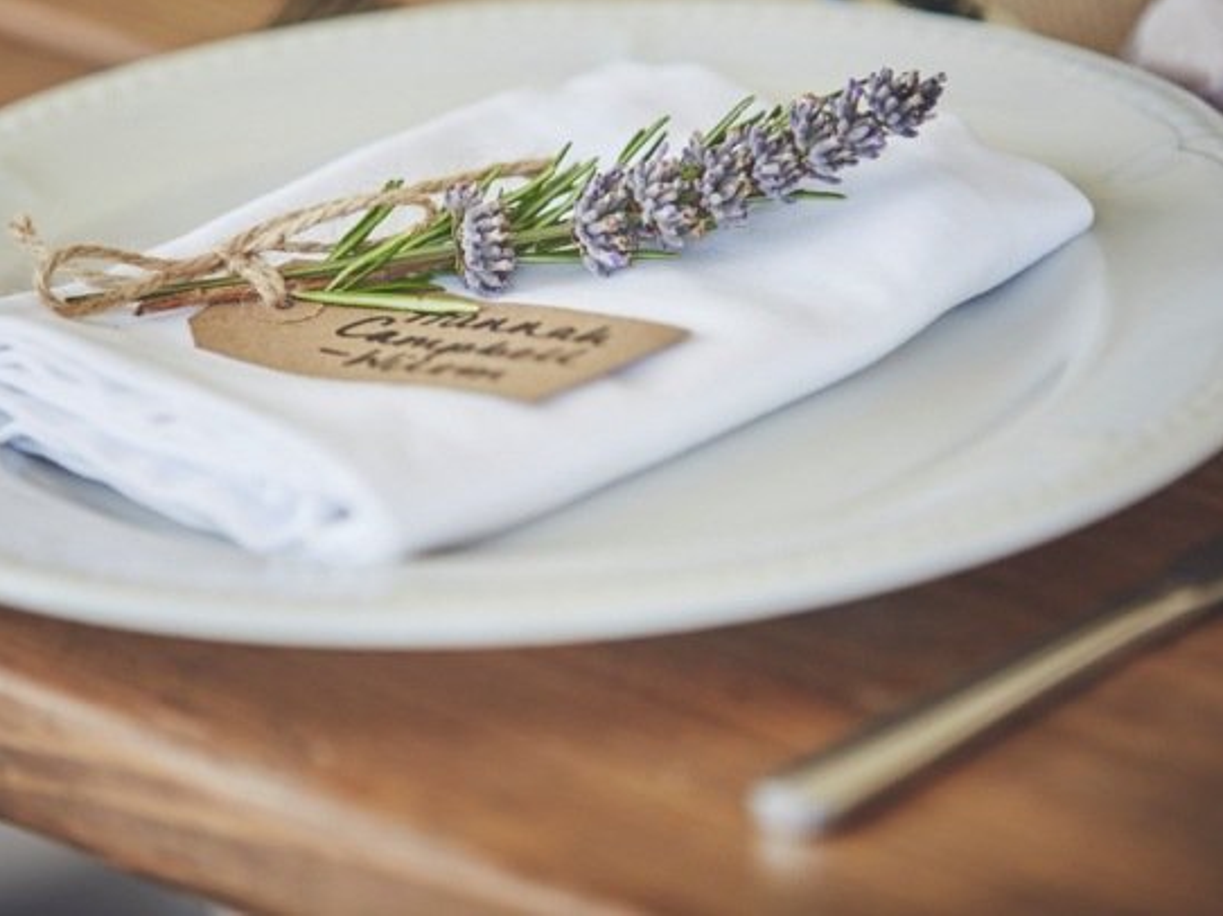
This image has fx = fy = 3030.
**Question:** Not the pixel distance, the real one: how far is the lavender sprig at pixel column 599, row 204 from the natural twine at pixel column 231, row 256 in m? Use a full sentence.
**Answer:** The Euclidean distance from the lavender sprig at pixel column 599, row 204 to the natural twine at pixel column 231, row 256 measures 0.066 meters.

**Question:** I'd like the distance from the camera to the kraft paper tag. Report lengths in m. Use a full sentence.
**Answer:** The kraft paper tag appears at a camera distance of 0.493 meters.

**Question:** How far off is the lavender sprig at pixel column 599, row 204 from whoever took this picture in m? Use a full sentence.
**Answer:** From where the picture was taken, the lavender sprig at pixel column 599, row 204 is about 0.506 meters away.

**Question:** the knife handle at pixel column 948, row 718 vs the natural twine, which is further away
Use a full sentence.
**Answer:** Between the natural twine and the knife handle at pixel column 948, row 718, the one that lies farther from the camera is the natural twine.

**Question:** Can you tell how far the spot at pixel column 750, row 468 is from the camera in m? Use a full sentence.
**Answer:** From where the picture was taken, the spot at pixel column 750, row 468 is about 0.475 meters away.

